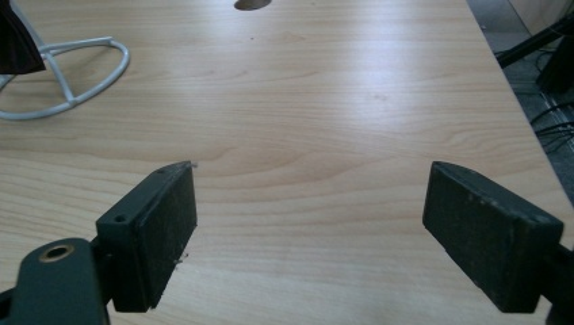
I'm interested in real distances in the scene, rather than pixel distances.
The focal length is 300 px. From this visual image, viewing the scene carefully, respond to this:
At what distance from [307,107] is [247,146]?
0.059 metres

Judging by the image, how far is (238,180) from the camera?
0.628 feet

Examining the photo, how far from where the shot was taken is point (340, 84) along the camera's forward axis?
24.6 centimetres

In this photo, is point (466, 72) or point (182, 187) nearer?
point (182, 187)

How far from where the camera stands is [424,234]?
155 mm

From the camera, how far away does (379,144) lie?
7.83 inches

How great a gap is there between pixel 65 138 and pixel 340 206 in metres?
0.227

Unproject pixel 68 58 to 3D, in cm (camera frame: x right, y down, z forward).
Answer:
(-24.8, -11.8, 33.3)

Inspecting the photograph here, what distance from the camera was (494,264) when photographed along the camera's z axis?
0.230 ft

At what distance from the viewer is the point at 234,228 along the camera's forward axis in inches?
6.67

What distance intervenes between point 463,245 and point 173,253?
8.0 cm

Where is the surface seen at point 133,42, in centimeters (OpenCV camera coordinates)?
(-17.8, -13.9, 34.1)

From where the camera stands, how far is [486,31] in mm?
1525

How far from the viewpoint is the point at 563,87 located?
1.110 metres

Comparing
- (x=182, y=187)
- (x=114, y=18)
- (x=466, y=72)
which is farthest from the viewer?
(x=114, y=18)

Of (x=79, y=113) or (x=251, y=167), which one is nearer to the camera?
(x=251, y=167)

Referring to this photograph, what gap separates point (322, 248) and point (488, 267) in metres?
0.092
